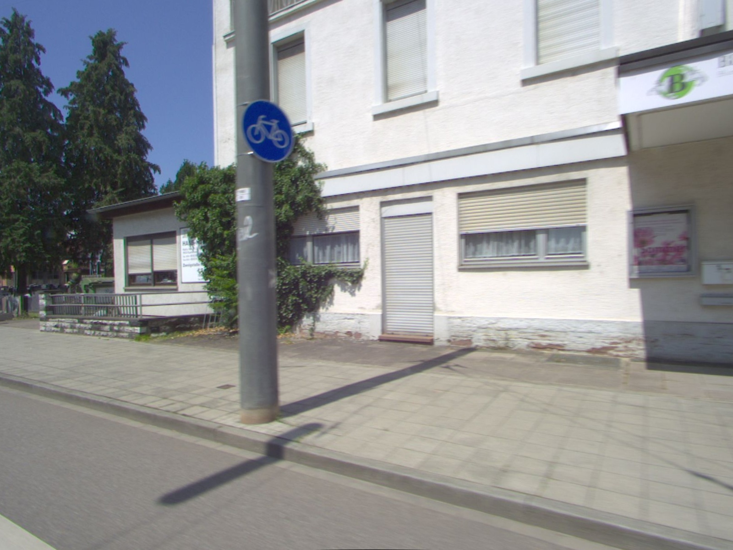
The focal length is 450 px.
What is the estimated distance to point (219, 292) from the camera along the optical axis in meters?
10.9

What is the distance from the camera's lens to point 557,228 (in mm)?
7444

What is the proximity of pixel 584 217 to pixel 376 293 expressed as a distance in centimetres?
408

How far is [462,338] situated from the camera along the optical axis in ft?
27.0

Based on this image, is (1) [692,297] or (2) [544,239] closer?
(1) [692,297]

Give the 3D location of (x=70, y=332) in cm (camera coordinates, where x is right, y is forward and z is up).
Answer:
(-799, 1219, -151)

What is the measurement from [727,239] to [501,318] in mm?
3351

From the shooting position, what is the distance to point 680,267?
6.50 metres

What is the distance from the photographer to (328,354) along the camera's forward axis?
8000mm

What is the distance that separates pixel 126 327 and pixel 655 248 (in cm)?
1095

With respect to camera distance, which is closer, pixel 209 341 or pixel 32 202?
pixel 209 341

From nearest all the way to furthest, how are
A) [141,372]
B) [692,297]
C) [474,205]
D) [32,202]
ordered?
[692,297], [141,372], [474,205], [32,202]

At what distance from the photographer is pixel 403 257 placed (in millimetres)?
8993

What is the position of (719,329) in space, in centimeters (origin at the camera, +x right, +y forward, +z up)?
(494, 624, -74)

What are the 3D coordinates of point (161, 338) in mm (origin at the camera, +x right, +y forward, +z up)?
(-4789, 10520, -1416)

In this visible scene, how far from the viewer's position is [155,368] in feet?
23.9

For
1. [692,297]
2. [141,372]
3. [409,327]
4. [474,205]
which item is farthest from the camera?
[409,327]

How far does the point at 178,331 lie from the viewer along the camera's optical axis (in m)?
11.0

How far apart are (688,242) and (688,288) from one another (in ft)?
2.12

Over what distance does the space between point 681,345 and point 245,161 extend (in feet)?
21.1

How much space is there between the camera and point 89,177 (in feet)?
89.9

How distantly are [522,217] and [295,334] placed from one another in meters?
5.54
